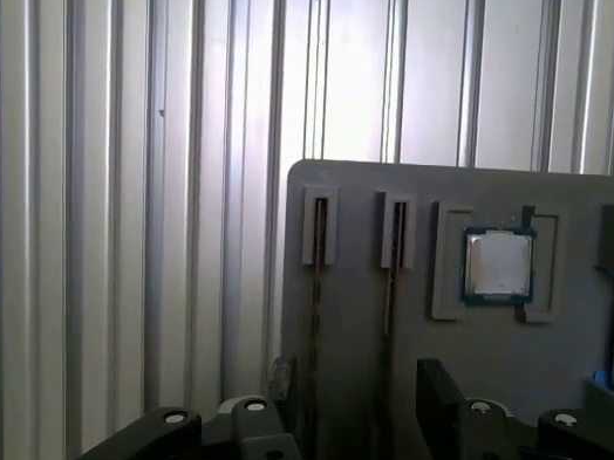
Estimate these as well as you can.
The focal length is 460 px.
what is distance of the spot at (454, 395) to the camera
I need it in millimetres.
Approx. 116 millimetres.
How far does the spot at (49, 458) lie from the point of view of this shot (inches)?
Approx. 9.5 inches.
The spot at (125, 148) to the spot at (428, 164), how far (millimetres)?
Approx. 151 millimetres.
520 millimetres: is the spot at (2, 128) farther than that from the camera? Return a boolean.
False
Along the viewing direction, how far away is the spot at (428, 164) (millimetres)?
Approx. 229 millimetres.
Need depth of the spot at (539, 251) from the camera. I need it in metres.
Approx. 0.219 metres.
